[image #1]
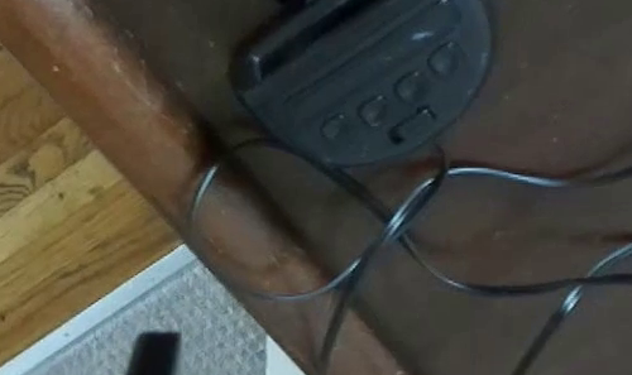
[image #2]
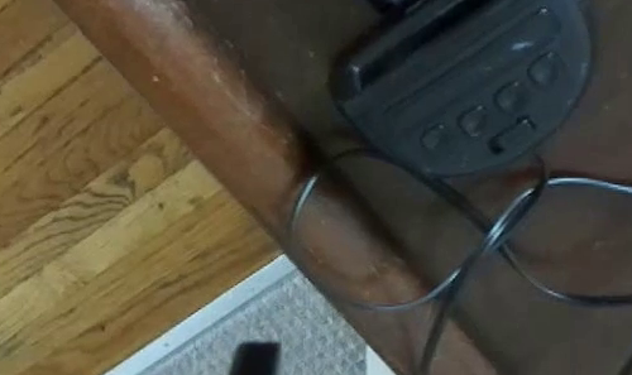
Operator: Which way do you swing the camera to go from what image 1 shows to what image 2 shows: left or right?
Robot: Left
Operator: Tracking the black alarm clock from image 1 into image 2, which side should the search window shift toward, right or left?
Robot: Right
